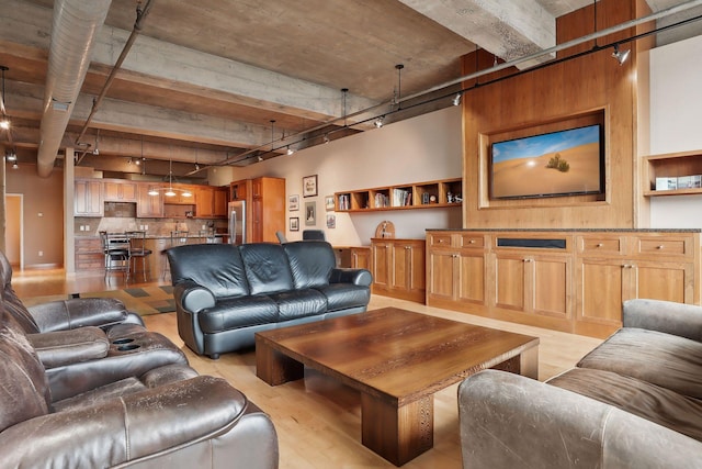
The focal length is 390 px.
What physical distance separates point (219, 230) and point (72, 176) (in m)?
4.72

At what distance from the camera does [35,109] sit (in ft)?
21.1

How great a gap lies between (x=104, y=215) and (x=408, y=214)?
362 inches

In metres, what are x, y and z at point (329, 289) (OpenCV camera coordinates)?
(-0.22, 0.57, 4.09)

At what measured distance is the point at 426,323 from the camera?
9.72 feet

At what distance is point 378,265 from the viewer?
6.57m

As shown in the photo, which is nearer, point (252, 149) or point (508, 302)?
point (508, 302)

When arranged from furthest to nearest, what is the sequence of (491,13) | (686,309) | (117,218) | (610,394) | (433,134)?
(117,218) → (433,134) → (491,13) → (686,309) → (610,394)

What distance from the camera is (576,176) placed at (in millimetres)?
4422

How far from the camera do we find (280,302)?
3.60 metres

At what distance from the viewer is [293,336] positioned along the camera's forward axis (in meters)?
2.67

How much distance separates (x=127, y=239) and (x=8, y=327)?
9.72m

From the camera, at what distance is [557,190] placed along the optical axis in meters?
4.58

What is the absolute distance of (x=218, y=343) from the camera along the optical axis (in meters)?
3.29

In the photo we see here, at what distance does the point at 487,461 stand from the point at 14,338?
4.88 ft

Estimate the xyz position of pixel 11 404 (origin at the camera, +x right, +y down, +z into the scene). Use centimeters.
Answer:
(-80, 40, 93)

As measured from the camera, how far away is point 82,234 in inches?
421

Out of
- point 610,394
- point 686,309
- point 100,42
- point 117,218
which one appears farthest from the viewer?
point 117,218

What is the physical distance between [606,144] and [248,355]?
4.14 metres

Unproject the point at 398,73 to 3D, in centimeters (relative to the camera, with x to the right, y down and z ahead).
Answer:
(72, -244, 598)

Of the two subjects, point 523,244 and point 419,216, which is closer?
point 523,244

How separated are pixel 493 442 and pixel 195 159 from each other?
37.2 feet

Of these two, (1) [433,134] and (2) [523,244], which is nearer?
(2) [523,244]
